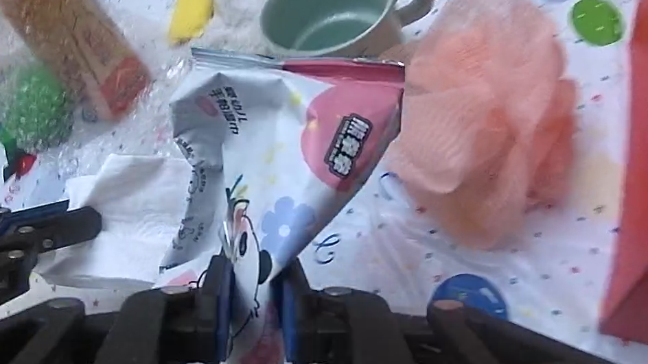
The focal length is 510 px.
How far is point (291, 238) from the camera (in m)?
0.116
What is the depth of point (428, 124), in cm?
21.7
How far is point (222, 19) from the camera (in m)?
0.418
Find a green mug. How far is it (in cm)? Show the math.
Position in the image: (334, 7)
Endpoints: (261, 10), (430, 10)
Span in the image = 430 - 261 = 169 px
Actual span ≈ 11.0 cm
Distance = focal length · actual span / span in the image = 510 · 11.0 / 169 = 33.2 cm
